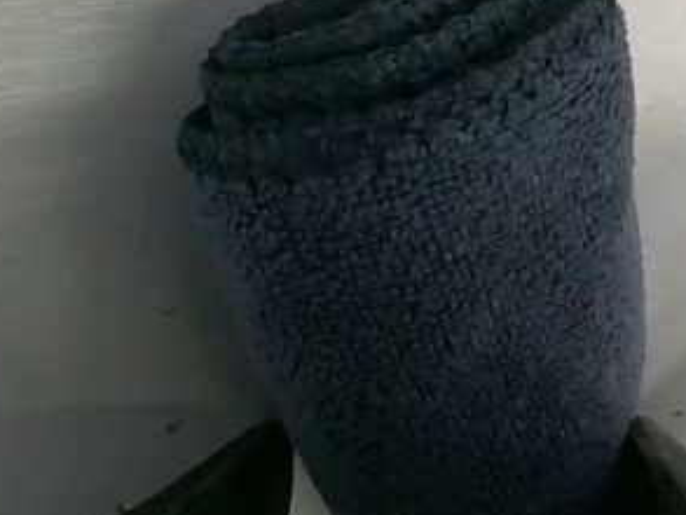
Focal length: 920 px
(1) Find the depth of the spot at [345, 457].
Solution: 4.7 inches.
(2) distance from the spot at [193, 162] to the spot at [661, 57]?
Solution: 3.7 inches.
(3) ok so the spot at [476, 509] and the spot at [661, 57], which one is further away from the camera in this shot
Solution: The spot at [661, 57].
(4) Tell me the distance from the viewpoint to the spot at [481, 312].
Solution: 4.2 inches.
(5) Checking: how far is the spot at [481, 312] from the spot at [612, 401]?
Solution: 1.2 inches.
(6) Could you estimate how far the spot at [230, 22] is from the camera?
Solution: 4.6 inches.
